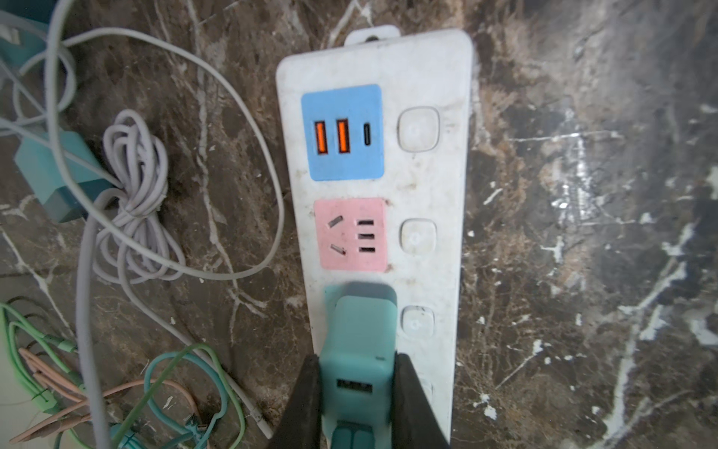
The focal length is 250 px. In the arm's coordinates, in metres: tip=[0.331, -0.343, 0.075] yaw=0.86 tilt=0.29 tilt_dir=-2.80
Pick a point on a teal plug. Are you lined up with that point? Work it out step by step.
Teal plug: at (347, 359)
Spot straight below the gripper: (356, 365)
Gap right in the picture ≈ 0.000 m
Gap up in the picture ≈ 0.016 m
Picture right, in the arm's axes = (cos(yaw), sin(yaw)) = (cos(0.86), sin(0.86)) = (0.652, 0.758)
Picture up, in the arm's axes = (-sin(yaw), cos(yaw)) = (-0.758, 0.652)
Move = gap right · picture right + gap up · picture up = 0.000 · (0.652, 0.758) + 0.016 · (-0.758, 0.652) = (-0.012, 0.010) m
Goal = tip + move = (0.331, -0.343) + (-0.012, 0.010) = (0.319, -0.333) m
Distance to move = √((-0.012)² + 0.010²) = 0.016 m
Lined up (within 0.02 m)? 0.016 < 0.02, so yes
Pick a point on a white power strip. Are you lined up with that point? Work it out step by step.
White power strip: at (375, 98)
Spot straight below the gripper: (356, 365)
Gap right in the picture ≈ -0.001 m
Gap up in the picture ≈ 0.090 m
Picture right, in the arm's axes = (cos(yaw), sin(yaw)) = (cos(0.86), sin(0.86)) = (0.652, 0.758)
Picture up, in the arm's axes = (-sin(yaw), cos(yaw)) = (-0.758, 0.652)
Move = gap right · picture right + gap up · picture up = -0.001 · (0.652, 0.758) + 0.090 · (-0.758, 0.652) = (-0.069, 0.058) m
Goal = tip + move = (0.331, -0.343) + (-0.069, 0.058) = (0.262, -0.285) m
Distance to move = √((-0.069)² + 0.058²) = 0.090 m
Lined up (within 0.02 m)? 0.090 ≥ 0.02, so no
